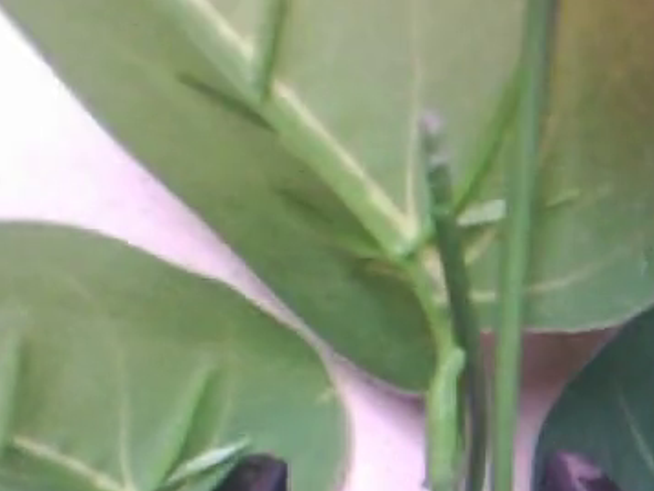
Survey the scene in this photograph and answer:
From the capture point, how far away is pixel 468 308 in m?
0.112

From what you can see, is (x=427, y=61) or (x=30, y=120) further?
(x=30, y=120)

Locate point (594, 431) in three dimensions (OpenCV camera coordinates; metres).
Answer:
(0.039, 0.027, 0.129)

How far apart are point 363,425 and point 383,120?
6.5 cm

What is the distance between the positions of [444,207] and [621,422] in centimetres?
4.5

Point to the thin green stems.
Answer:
[469,480]

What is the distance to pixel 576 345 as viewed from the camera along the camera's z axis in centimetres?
13.6

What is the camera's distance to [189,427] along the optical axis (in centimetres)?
14.1

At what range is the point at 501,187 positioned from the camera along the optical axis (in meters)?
0.104

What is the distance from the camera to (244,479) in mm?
106

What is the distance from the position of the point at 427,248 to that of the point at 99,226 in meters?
0.069

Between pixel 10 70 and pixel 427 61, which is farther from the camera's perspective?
pixel 10 70

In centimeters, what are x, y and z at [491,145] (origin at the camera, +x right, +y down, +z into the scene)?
(1.9, -1.1, 10.2)

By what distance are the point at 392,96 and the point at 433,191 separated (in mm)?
12

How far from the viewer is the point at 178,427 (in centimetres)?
14.1

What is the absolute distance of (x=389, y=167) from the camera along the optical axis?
0.105 meters

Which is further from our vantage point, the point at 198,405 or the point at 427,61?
the point at 198,405

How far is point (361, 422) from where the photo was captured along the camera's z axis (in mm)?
151
